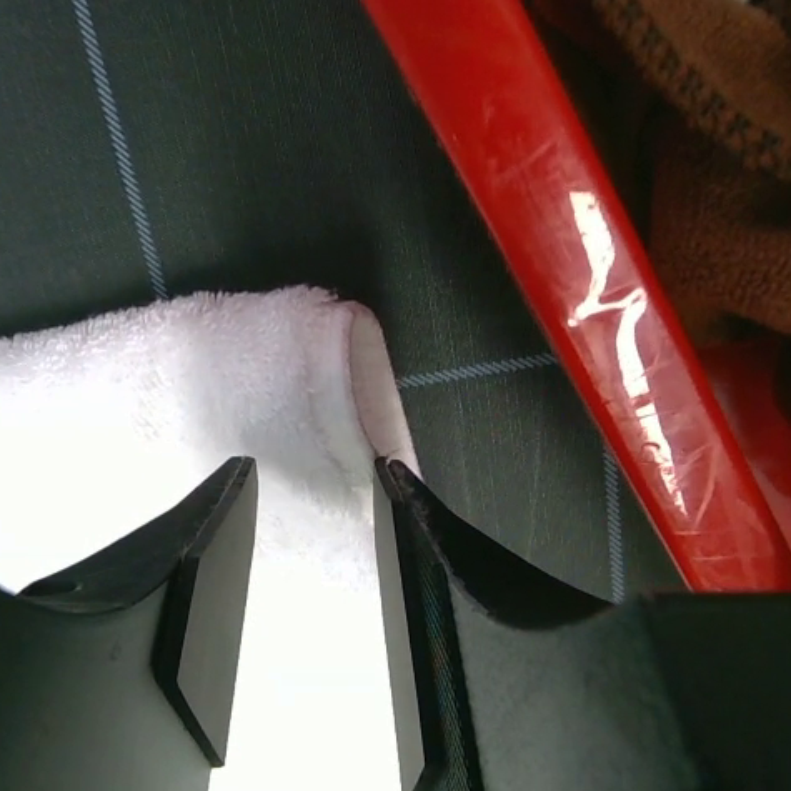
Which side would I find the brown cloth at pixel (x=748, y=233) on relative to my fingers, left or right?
Right.
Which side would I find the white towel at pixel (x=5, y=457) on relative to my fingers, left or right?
Left.
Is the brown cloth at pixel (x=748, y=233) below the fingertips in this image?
No.
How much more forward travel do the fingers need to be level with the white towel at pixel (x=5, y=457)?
About 0.017m.
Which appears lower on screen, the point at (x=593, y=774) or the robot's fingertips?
The point at (x=593, y=774).
